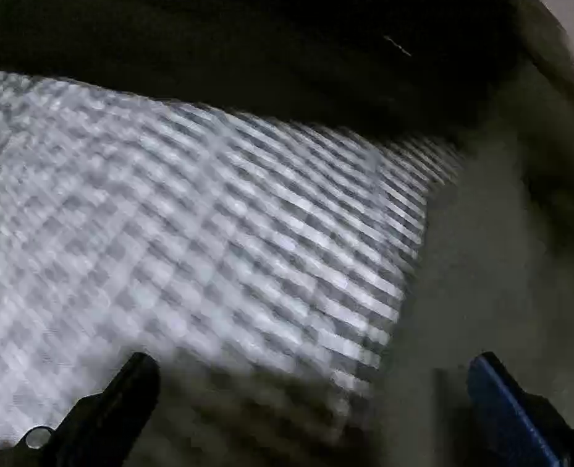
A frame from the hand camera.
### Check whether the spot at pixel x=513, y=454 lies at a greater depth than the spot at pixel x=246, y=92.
No

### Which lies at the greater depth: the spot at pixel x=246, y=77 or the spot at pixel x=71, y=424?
spot at pixel x=246, y=77

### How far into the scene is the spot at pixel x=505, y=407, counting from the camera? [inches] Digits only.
3.2

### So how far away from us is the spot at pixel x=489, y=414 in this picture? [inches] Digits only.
3.6

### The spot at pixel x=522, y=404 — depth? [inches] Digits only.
3.0

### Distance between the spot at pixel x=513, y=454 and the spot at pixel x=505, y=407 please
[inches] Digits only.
0.5

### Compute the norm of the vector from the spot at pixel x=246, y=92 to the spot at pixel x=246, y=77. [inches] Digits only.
0.4

